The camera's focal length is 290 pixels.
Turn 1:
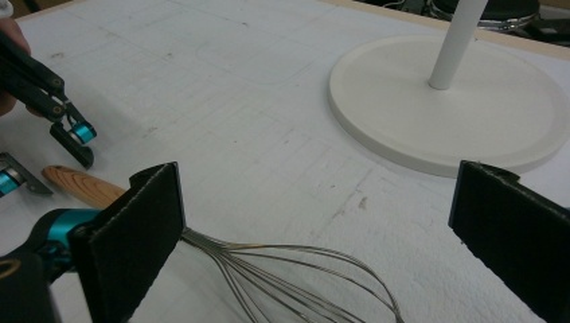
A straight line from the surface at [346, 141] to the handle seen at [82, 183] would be 203 millimetres long.
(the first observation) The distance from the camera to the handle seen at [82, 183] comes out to 210 millimetres.
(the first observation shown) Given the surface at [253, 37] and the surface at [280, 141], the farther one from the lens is the surface at [253, 37].
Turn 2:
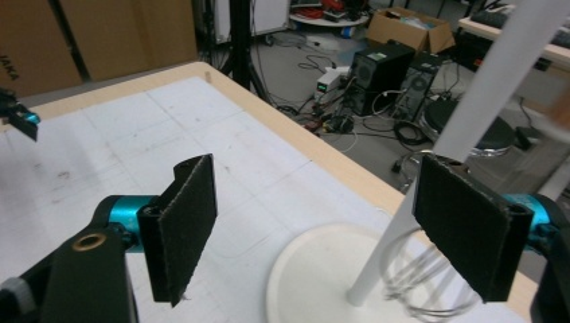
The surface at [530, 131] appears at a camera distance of 1819 millimetres.
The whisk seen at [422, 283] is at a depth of 355 millimetres.
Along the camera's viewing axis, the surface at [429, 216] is 96 millimetres out.
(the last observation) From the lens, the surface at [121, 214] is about 74 millimetres away.
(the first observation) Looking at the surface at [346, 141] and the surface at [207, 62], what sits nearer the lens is the surface at [346, 141].
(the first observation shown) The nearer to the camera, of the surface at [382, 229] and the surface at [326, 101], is the surface at [382, 229].
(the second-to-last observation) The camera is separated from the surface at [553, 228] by 62 millimetres.
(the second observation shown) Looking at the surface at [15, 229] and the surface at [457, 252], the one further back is the surface at [15, 229].
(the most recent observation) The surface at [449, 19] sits 2782 millimetres from the camera.
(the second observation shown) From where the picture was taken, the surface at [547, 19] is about 119 millimetres away.
